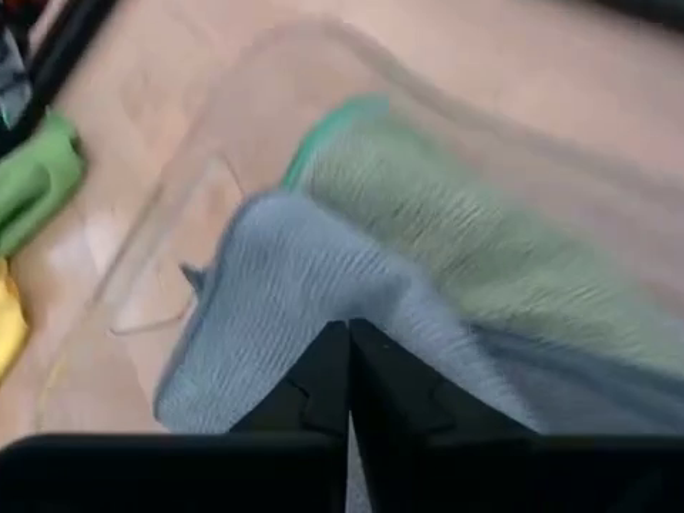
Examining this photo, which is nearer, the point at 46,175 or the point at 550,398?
the point at 550,398

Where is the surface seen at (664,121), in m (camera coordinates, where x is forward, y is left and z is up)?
(0.175, -0.114, 0.048)

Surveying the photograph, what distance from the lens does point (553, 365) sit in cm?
14.6

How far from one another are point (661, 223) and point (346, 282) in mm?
122

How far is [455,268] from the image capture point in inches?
5.92

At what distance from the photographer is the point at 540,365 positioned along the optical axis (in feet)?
0.480

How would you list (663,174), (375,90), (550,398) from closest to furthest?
(550,398) → (663,174) → (375,90)

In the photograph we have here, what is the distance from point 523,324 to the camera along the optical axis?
148 mm

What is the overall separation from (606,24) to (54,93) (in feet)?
1.654

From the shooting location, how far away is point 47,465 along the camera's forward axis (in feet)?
0.108

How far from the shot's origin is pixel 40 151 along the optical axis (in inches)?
15.37

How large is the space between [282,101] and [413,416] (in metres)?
0.254

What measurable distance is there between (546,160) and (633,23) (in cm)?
6.1

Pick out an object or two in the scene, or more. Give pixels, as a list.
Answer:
- grey towel (312, 321)

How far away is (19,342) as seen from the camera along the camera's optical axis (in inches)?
14.38

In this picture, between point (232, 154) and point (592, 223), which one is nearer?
point (592, 223)

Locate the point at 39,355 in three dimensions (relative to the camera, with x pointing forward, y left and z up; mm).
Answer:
(353, 249, -82)

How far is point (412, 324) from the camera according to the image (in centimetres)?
10.5
